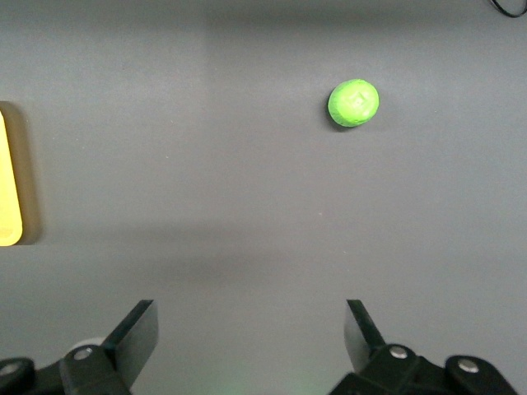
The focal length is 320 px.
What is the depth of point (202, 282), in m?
0.61
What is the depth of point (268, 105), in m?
0.54
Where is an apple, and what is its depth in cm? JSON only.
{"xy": [355, 103], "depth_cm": 46.9}
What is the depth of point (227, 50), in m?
0.52
